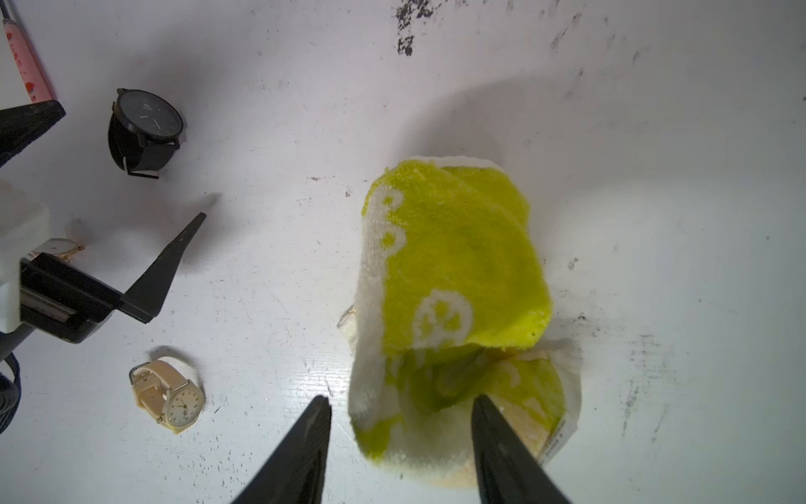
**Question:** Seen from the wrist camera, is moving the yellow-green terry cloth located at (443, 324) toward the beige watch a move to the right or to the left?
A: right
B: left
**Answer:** B

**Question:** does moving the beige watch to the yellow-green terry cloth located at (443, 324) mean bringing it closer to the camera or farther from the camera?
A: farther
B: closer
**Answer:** B

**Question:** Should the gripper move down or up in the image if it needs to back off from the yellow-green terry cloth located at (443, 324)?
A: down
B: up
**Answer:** A

